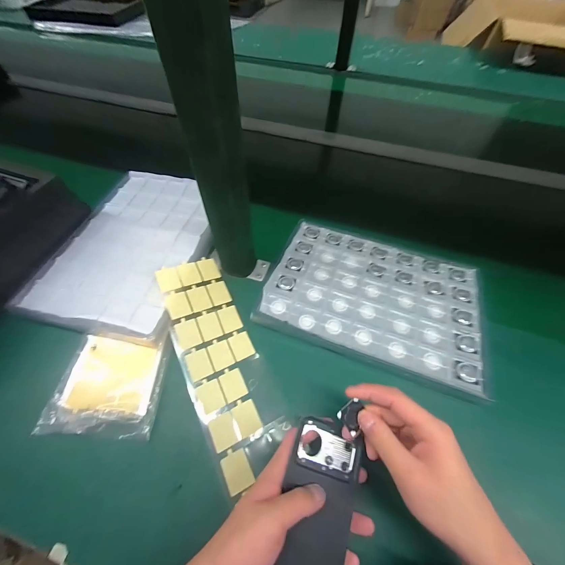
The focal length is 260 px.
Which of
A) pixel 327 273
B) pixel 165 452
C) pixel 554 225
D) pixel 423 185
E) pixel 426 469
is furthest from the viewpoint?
pixel 423 185

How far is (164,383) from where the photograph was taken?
12.59 inches

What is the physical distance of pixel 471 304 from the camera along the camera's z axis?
15.32 inches

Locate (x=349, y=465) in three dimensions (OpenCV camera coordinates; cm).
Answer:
(6.6, 18.0, 25.3)

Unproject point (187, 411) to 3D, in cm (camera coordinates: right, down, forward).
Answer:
(-11.3, 15.3, 30.6)

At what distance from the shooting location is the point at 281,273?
408mm

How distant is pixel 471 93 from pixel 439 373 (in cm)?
89.2

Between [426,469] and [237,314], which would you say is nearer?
[426,469]

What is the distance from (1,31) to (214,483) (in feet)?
5.727

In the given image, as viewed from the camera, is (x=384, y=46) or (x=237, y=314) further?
(x=384, y=46)

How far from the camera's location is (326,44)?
0.900 m

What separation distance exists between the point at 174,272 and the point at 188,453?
0.225 metres

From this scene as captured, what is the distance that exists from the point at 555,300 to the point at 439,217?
1.399ft

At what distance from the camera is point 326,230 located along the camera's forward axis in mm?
482

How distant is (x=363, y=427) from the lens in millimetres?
237

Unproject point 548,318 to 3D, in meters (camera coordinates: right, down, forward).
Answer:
(0.697, 0.095, 0.675)

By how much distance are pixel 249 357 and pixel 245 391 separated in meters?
0.043

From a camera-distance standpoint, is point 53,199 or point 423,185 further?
point 423,185

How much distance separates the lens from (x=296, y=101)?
1.035m

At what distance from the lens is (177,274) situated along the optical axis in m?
0.366

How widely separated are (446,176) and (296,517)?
104.9 cm

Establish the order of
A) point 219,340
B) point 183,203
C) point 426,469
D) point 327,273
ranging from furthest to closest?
point 183,203, point 327,273, point 219,340, point 426,469

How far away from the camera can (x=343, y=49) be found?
0.840 metres
